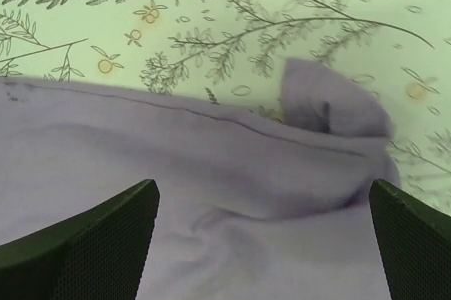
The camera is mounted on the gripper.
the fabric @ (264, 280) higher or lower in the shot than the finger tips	Lower.
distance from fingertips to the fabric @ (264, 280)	12.4 cm.
